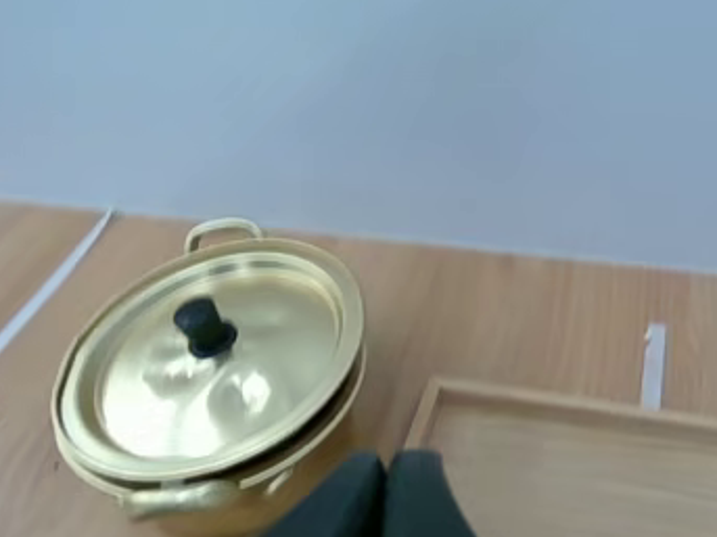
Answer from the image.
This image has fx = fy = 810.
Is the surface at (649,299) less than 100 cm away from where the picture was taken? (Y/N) Y
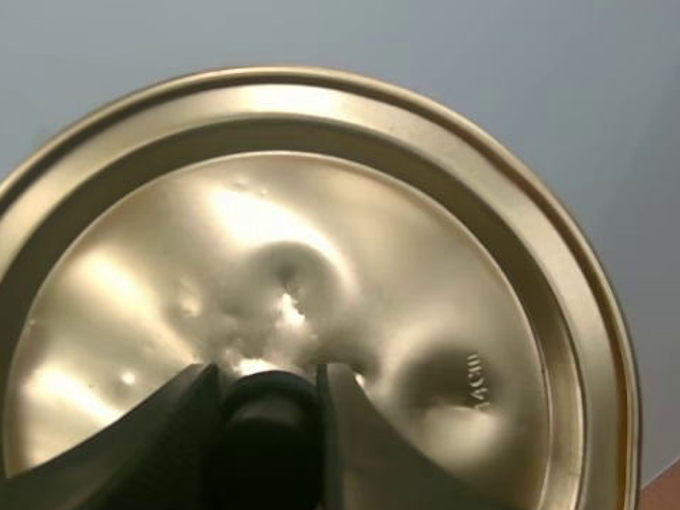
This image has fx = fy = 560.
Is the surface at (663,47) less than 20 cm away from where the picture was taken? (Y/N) N
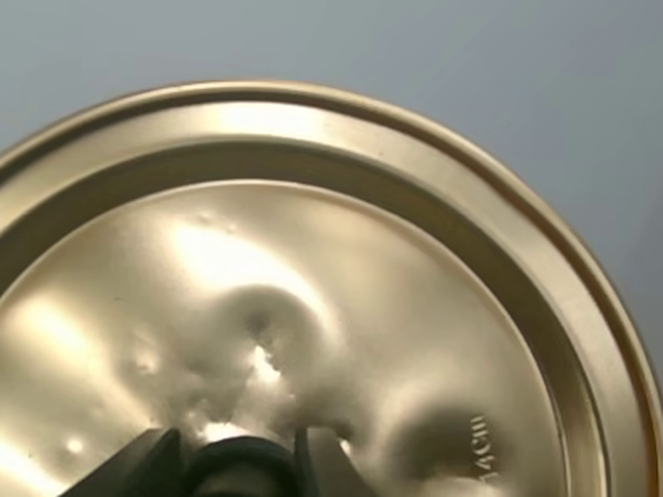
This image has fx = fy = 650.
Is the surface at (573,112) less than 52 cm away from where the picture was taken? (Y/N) Y
